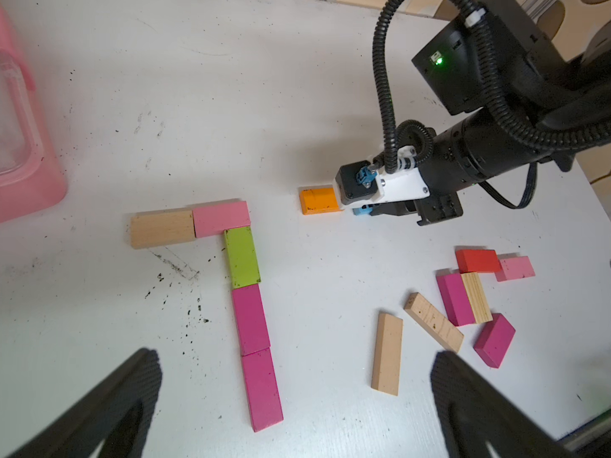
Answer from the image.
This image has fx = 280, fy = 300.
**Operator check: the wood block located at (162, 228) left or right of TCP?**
Should be left.

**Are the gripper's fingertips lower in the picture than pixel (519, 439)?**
No.

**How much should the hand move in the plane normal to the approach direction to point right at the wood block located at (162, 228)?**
Go 0.140 m to the left and 0.064 m down.

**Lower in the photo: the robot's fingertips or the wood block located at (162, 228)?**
In the photo, the robot's fingertips appear lower than the wood block located at (162, 228).

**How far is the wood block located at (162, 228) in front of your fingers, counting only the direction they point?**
0.186 m.

